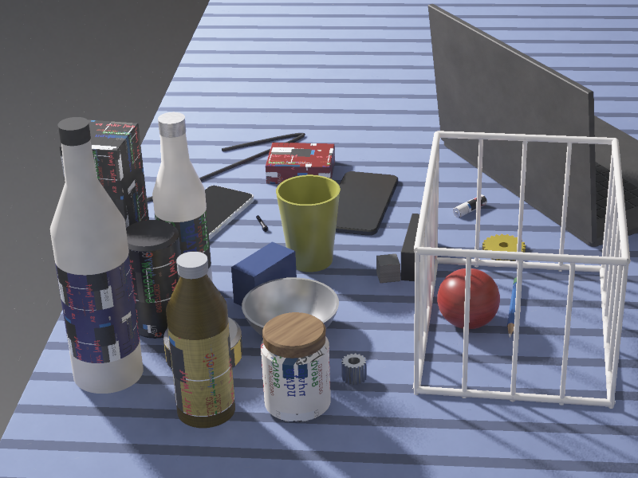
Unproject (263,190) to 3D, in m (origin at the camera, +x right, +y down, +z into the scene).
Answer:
(-0.076, -0.067, 1.769)

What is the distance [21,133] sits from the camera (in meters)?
3.36

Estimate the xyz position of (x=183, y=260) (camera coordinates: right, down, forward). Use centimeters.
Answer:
(-13.2, 2.1, 126.2)

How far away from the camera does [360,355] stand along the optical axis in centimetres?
139.2

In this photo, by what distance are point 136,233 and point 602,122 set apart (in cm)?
78.2

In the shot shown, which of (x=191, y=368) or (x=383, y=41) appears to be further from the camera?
(x=383, y=41)

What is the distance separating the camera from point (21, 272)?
2.77m

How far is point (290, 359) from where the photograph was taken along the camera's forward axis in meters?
1.29

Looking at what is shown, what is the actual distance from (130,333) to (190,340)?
0.12 meters

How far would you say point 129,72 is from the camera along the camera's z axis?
3.68 meters

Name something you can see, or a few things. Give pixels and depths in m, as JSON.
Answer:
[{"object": "bottle", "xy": [94, 272], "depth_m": 1.309}, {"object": "phone", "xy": [364, 201], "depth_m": 1.714}]

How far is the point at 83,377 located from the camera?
1.38m

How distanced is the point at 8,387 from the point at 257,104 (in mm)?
800

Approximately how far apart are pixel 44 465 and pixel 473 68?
0.78 metres

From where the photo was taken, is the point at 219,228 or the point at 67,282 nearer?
the point at 67,282

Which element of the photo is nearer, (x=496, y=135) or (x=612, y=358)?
(x=612, y=358)

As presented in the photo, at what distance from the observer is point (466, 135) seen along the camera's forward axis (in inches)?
58.74

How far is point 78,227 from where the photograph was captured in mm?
1289
